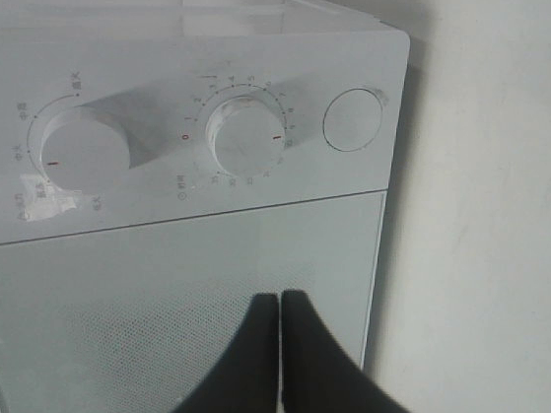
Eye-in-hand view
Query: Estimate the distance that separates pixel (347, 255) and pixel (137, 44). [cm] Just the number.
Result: 17.7
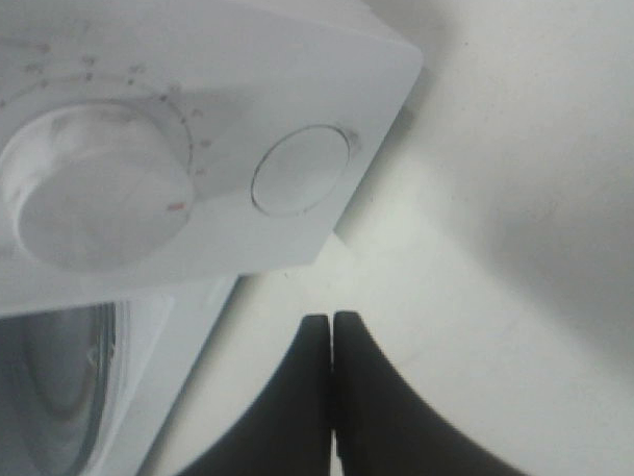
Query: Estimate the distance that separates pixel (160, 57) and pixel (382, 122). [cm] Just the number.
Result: 7.5
